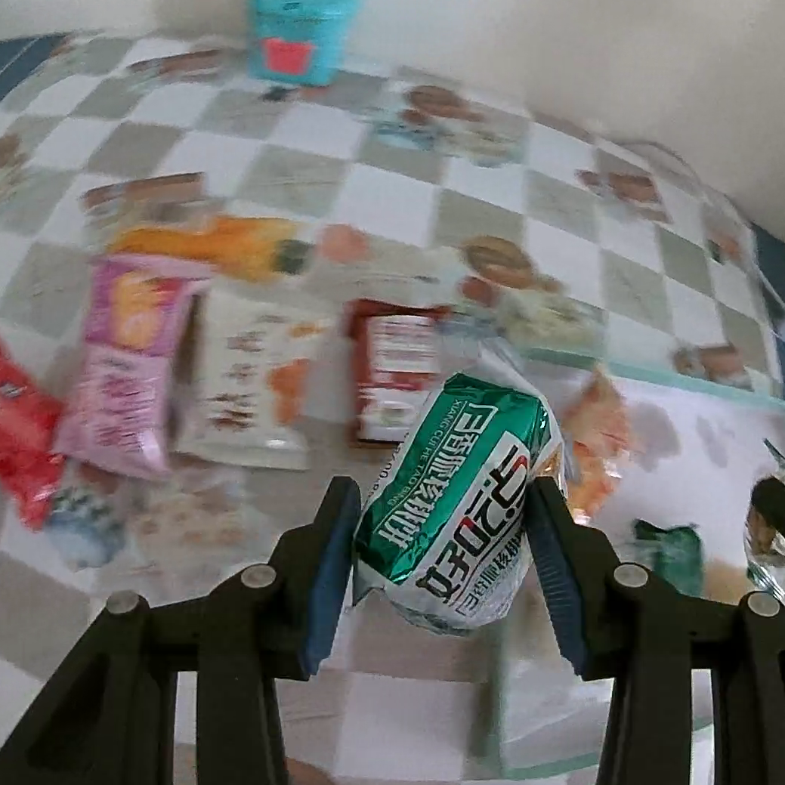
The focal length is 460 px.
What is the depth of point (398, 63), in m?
0.36
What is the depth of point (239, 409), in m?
0.20
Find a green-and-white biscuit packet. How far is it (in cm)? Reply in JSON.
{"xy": [465, 492], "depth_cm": 10.0}
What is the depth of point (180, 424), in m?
0.20
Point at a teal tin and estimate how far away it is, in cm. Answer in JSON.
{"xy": [299, 24], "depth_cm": 26.2}
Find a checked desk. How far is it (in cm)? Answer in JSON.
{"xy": [289, 168], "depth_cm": 28.4}
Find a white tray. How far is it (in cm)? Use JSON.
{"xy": [706, 424], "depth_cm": 30.2}
